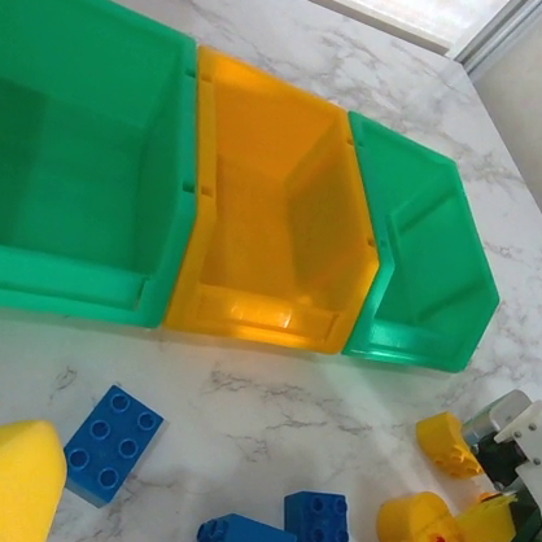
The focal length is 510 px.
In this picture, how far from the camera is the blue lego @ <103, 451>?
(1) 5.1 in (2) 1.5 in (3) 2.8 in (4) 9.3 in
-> 4
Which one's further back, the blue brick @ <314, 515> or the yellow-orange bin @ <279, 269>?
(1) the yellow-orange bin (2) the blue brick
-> 1
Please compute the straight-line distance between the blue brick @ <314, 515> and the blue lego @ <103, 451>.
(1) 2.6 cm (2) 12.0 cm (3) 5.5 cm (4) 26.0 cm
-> 2
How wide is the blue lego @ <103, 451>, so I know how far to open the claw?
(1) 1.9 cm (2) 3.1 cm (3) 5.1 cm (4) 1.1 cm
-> 2
